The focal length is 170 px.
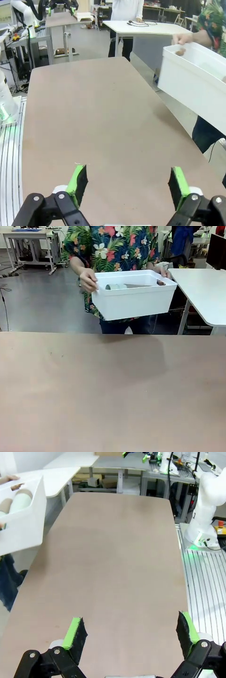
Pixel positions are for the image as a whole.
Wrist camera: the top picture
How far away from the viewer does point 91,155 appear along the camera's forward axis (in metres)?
0.52

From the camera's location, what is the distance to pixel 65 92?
2.541ft

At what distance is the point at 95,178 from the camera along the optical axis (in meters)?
0.46

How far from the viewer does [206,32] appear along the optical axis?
57.3cm

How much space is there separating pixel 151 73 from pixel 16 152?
100.59 inches

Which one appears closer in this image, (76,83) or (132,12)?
(76,83)

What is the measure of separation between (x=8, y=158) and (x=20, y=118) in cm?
25.6

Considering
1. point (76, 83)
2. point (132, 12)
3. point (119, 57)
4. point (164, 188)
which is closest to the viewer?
point (164, 188)

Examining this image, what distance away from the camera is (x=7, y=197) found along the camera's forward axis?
51.0 centimetres

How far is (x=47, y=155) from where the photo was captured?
20.18 inches

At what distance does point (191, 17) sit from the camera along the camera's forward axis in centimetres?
376.5

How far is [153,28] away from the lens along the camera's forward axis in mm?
1848

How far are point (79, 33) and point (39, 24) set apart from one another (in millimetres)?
2084

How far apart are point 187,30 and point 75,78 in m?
1.95

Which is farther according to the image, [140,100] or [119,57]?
[119,57]

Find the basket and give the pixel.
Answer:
(206, 91)

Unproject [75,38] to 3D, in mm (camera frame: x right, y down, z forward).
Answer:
(-952, -1901, 3984)

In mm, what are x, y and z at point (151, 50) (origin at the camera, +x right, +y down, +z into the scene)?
(843, -1383, 3469)
